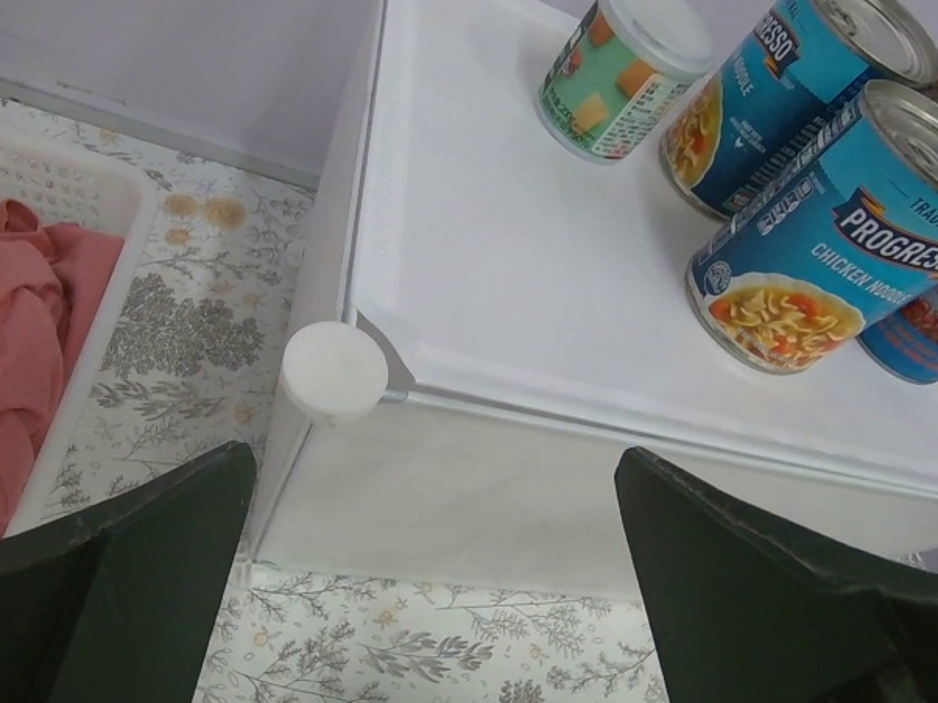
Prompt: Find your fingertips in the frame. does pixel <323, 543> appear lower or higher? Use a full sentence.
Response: In the frame, pixel <323, 543> appears lower than the fingertips.

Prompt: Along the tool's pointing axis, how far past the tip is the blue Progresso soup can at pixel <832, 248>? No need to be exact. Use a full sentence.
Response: Looking down the gripper's axis, the fingertips are behind the blue Progresso soup can at pixel <832, 248> by 12 cm.

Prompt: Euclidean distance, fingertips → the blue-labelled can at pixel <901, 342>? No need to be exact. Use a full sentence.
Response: Distance from the claw tips to the blue-labelled can at pixel <901, 342> is estimated at 32 cm.

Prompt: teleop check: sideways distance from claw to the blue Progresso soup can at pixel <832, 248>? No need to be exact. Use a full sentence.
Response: I need to move sideways to line up with the blue Progresso soup can at pixel <832, 248>, and the move is 17 cm to the right.

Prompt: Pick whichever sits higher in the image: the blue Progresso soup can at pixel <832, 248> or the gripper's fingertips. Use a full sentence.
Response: In the image, the blue Progresso soup can at pixel <832, 248> appears higher than the gripper's fingertips.

